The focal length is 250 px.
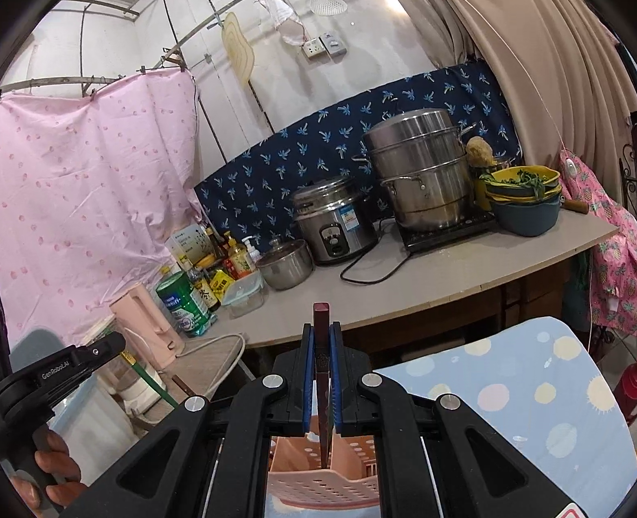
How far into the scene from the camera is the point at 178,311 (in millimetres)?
719

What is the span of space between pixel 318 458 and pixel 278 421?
262mm

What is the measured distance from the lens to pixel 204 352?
23.04 inches

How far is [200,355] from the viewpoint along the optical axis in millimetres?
579

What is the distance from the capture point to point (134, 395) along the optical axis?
0.43 m

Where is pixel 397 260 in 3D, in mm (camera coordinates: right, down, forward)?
(221, 2, 688)

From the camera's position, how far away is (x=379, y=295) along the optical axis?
56.6cm

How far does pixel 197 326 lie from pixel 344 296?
502mm

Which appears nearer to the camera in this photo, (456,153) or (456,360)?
(456,360)

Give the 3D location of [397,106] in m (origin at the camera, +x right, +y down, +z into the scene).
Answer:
(0.300, -0.590, 0.813)

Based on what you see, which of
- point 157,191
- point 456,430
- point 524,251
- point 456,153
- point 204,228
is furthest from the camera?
point 204,228

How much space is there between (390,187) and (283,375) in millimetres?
647

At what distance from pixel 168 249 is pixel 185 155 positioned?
0.46 m

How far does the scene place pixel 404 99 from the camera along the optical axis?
794 millimetres

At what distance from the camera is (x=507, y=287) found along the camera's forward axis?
54.6cm

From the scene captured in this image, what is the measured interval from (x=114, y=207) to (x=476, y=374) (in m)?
1.11

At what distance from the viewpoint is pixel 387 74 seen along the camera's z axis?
85.5 centimetres

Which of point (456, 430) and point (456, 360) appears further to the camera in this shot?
point (456, 360)

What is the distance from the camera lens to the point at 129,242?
28.36 inches

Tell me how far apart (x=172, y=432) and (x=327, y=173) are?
1.01 meters

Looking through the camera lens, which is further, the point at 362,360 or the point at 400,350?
the point at 400,350

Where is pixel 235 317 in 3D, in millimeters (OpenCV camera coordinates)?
(-270, 190, 778)

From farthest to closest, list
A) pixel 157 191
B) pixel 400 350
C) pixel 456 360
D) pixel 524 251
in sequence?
pixel 157 191 > pixel 400 350 > pixel 524 251 > pixel 456 360
